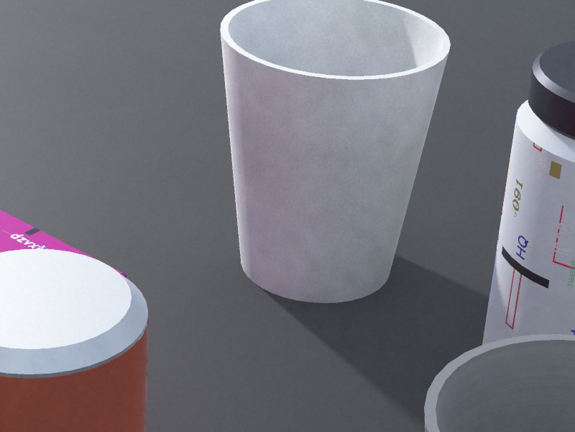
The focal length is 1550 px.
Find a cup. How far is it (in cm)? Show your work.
Position in the image: (326, 137)
Edges: (231, 151), (422, 151)
Size in the image = 422 - 231 = 191 px
True size ≈ 7.5 cm
Distance from the camera = focal length × true size / size in the image = 1550 × 7.5 / 191 = 60.9 cm
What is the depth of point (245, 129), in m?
0.598
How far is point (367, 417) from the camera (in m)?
0.558
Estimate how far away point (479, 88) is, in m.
0.834
